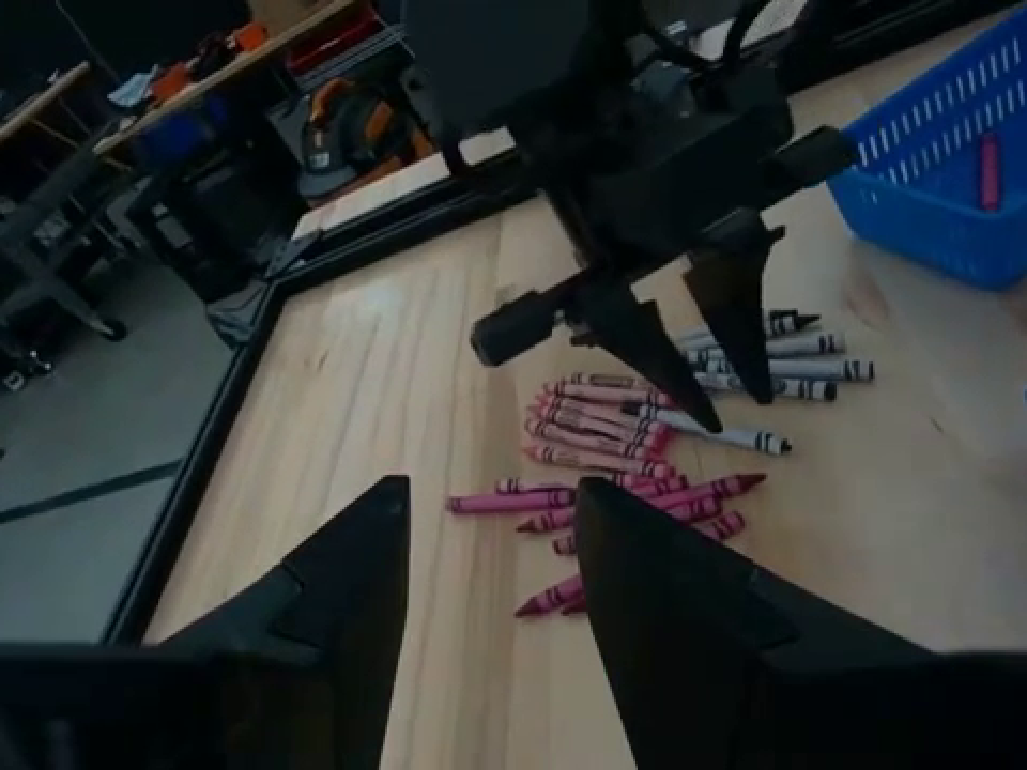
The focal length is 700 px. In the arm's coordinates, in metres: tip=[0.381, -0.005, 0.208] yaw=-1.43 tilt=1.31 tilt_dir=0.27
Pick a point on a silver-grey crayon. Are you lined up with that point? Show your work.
Silver-grey crayon: at (852, 371)
Where the gripper would land if lowered vertically: below the image
Gap right in the image ≈ 0.118 m
Gap up in the image ≈ 0.195 m
Image right, in the arm's axes = (cos(yaw), sin(yaw)) = (cos(-1.43), sin(-1.43)) = (0.140, -0.990)
Image up, in the arm's axes = (-sin(yaw), cos(yaw)) = (0.990, 0.140)
Move = gap right × image right + gap up × image up = 0.118 × (0.140, -0.990) + 0.195 × (0.990, 0.140) = (0.210, -0.090) m
Goal = tip + move = (0.381, -0.005) + (0.210, -0.090) = (0.591, -0.095) m
Distance to move = √(0.210² + (-0.090)²) = 0.228 m
Lined up (within 0.02 m)? 0.228 ≥ 0.02, so no
